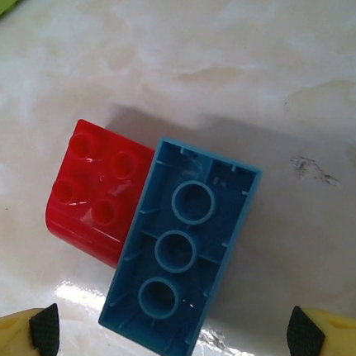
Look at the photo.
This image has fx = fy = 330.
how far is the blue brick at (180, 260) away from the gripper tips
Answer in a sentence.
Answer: I estimate 0.8in.
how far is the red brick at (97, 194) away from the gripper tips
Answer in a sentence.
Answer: I estimate 1.9in.
